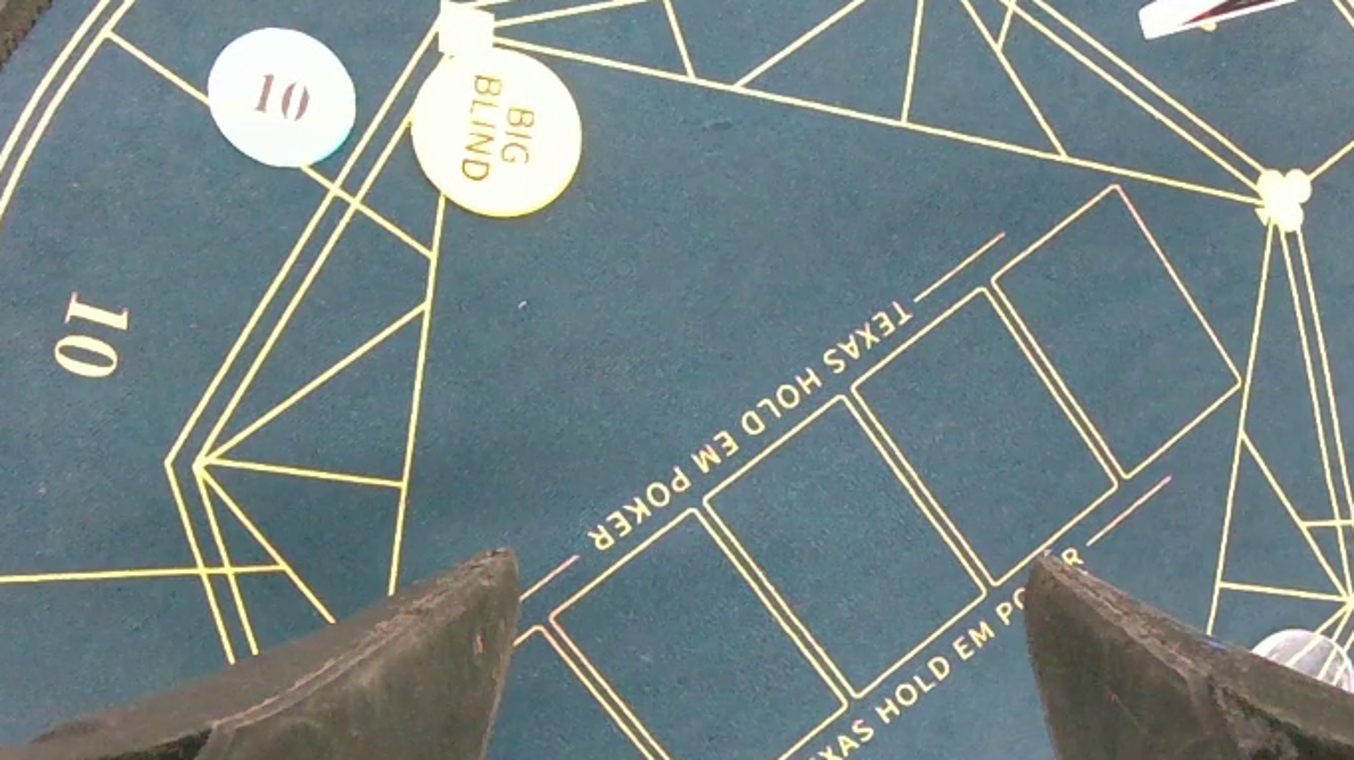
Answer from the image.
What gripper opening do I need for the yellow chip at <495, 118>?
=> 52 millimeters
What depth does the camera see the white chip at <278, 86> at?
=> 256 millimeters
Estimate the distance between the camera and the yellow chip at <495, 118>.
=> 266 millimeters
